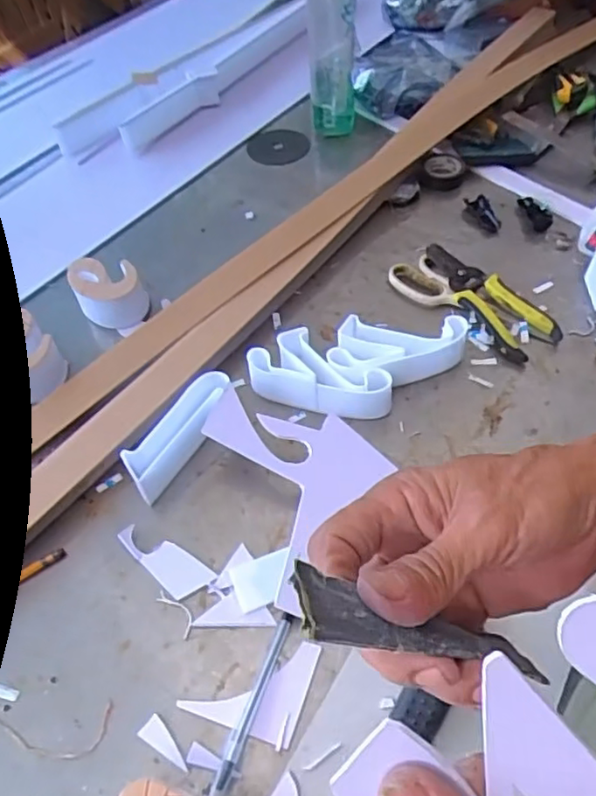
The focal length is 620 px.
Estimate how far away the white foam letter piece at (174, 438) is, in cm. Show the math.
Opposite edges: (229, 377), (134, 482)
Physical size ≈ 12.8 cm
Size in pixels = √((229 - 134)² + (482 - 377)²) = 142 px
Depth = focal length · physical size / size in pixels = 620 · 12.8 / 142 = 55.9 cm
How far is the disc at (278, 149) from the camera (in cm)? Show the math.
Opposite edges: (246, 147), (310, 147)
Physical size ≈ 9.1 cm
Size in pixels = 310 - 246 = 64 px
Depth = focal length · physical size / size in pixels = 620 · 9.1 / 64 = 88.2 cm
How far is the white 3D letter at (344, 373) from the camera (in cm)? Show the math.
Opposite edges: (246, 363), (461, 360)
Physical size ≈ 20.8 cm
Size in pixels = √((461 - 246)² + (363 - 360)²) = 215 px
Depth = focal length · physical size / size in pixels = 620 · 20.8 / 215 = 60.0 cm
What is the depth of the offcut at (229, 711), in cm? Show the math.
Opposite edges: (177, 700), (288, 749)
Physical size ≈ 8.7 cm
Size in pixels = √((288 - 177)² + (749 - 700)²) = 121 px
Depth = focal length · physical size / size in pixels = 620 · 8.7 / 121 = 44.6 cm
